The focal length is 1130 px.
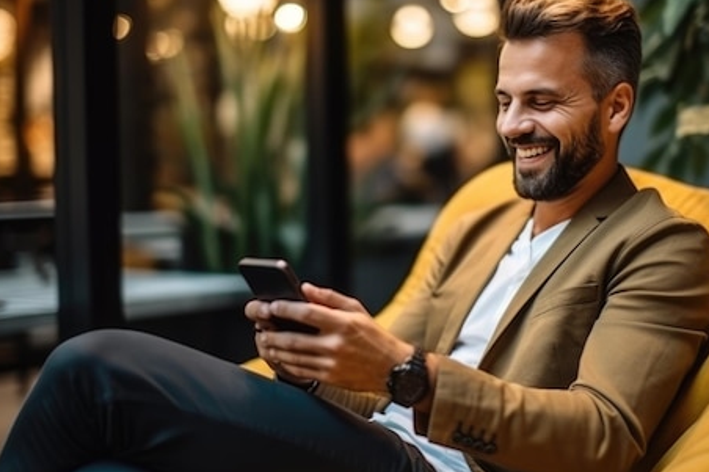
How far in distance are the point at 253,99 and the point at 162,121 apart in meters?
0.45

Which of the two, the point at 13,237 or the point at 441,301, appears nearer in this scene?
the point at 441,301

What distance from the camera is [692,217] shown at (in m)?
2.09

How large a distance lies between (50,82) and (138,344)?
4.01 ft

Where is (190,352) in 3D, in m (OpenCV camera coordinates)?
(-0.23, 0.16, 1.59)

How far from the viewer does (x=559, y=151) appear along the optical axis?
185cm

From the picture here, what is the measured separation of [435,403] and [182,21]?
3.00 metres

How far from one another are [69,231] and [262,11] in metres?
1.46

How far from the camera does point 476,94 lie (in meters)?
4.96

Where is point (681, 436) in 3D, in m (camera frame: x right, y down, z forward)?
(0.49, 0.30, 1.65)

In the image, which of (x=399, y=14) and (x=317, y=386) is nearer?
(x=317, y=386)

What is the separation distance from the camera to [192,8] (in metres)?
4.19

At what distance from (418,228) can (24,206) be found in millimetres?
2186

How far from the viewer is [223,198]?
3.86m

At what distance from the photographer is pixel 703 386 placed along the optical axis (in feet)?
5.59

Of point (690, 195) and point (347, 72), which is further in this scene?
point (347, 72)

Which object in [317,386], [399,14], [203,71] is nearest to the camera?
[317,386]

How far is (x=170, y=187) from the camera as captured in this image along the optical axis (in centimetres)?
388

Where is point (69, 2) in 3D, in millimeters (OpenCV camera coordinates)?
(-632, -519, 2546)

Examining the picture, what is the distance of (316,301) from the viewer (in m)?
1.56

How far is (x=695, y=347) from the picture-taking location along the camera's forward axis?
1663mm

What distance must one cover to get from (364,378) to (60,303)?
128cm

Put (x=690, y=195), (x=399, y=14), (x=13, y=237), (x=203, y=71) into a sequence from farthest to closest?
(x=399, y=14) → (x=203, y=71) → (x=13, y=237) → (x=690, y=195)
